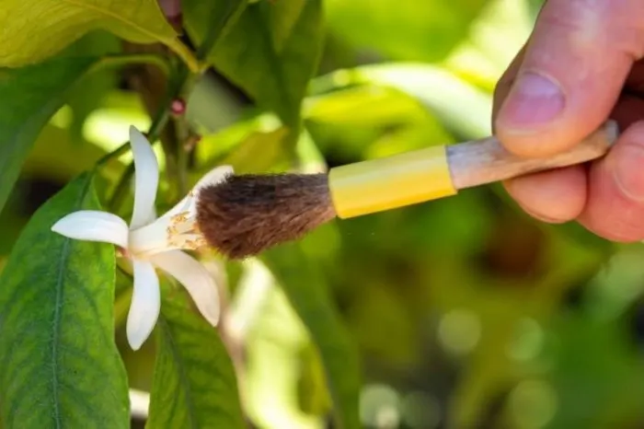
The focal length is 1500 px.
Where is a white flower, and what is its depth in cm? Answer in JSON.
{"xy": [153, 243], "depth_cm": 32.8}
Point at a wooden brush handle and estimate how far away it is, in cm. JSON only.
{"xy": [510, 165], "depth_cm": 33.1}
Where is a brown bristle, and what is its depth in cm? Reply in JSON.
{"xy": [261, 211], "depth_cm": 33.0}
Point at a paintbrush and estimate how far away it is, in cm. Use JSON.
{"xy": [362, 191], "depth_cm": 32.5}
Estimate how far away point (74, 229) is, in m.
0.314
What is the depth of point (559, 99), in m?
0.340
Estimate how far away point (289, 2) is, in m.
0.373
